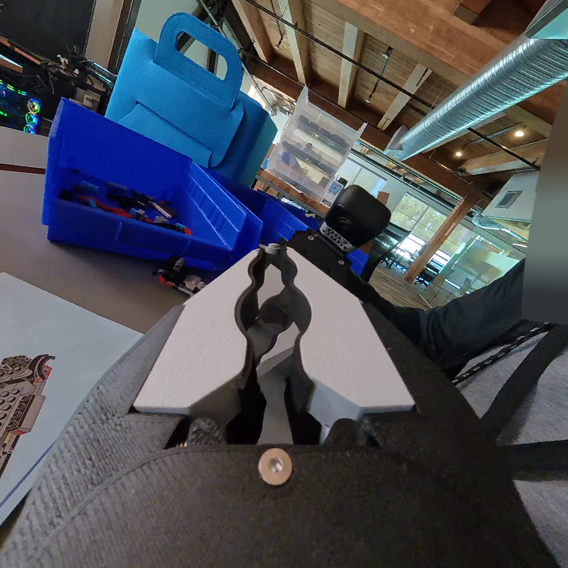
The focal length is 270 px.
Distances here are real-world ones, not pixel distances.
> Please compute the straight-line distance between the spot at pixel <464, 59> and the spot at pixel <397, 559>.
Roughly 432.8 centimeters in a straight line.
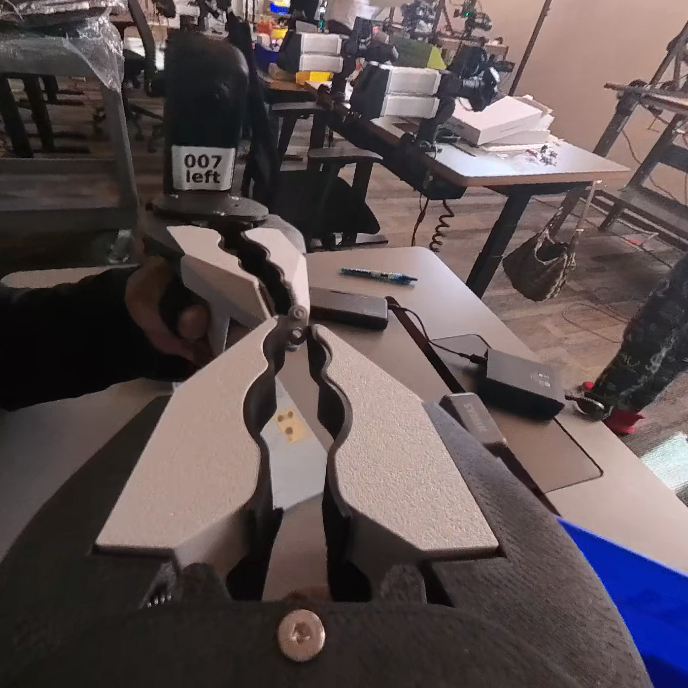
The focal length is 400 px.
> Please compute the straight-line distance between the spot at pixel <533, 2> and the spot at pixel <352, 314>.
Roughly 500.1 centimeters in a straight line.
